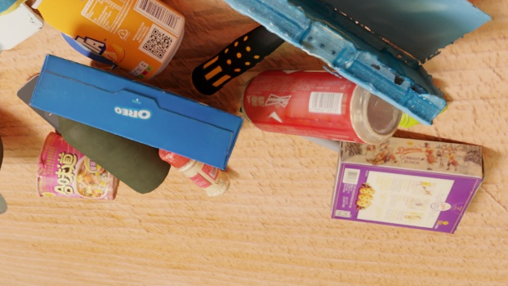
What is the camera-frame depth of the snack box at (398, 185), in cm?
85.5
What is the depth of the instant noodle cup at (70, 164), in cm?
108.9
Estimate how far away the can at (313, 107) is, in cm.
74.1
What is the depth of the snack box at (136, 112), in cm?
80.2
